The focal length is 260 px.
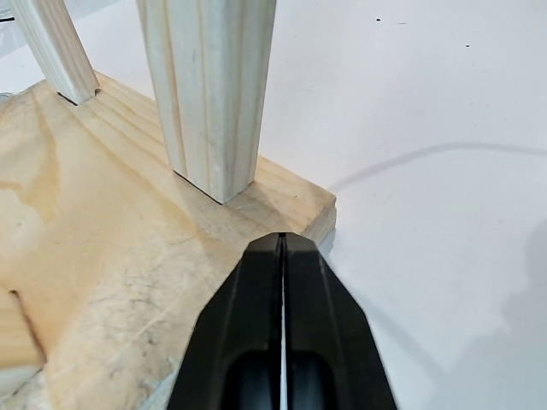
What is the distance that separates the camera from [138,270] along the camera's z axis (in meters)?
0.102

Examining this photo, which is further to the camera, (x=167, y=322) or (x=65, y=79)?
(x=65, y=79)

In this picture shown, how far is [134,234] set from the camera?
0.369 ft

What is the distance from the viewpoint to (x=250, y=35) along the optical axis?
3.12 inches

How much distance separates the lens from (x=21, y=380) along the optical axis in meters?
0.082

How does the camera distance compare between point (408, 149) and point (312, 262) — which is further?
point (408, 149)

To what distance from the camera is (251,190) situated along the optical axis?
0.122 metres

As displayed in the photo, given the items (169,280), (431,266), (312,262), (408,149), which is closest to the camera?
(312,262)

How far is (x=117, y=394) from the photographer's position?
0.080 m

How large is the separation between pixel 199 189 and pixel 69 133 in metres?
0.106

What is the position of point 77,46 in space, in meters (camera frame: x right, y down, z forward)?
(-0.130, -0.114, 0.166)

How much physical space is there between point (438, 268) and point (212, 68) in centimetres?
12.5

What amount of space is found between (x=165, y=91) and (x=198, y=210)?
4.9 cm

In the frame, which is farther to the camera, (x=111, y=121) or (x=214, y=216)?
(x=111, y=121)

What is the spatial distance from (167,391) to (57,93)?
0.223 m

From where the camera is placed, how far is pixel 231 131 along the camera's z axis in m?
0.097

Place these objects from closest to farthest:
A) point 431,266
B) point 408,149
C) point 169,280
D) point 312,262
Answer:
point 312,262 < point 169,280 < point 431,266 < point 408,149

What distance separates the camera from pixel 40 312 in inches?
3.76

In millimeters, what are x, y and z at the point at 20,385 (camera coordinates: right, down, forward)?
(-84, 53, 82)

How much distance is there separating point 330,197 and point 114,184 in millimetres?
108

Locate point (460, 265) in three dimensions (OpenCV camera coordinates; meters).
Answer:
(0.085, 0.020, 0.121)

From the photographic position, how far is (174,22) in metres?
0.082

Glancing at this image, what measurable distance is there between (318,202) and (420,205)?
64mm
